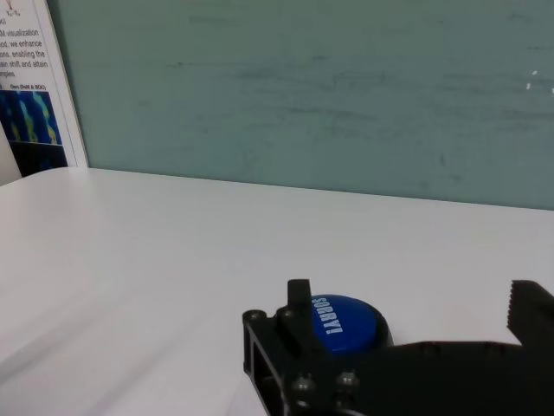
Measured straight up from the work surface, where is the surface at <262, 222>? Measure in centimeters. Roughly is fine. Its height is 0 cm.
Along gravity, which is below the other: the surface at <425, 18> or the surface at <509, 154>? The surface at <509, 154> is lower.
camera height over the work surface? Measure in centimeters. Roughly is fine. It's 24 cm up.
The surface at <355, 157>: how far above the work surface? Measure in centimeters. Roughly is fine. It's 5 cm up.
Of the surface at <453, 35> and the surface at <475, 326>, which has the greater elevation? It's the surface at <453, 35>.
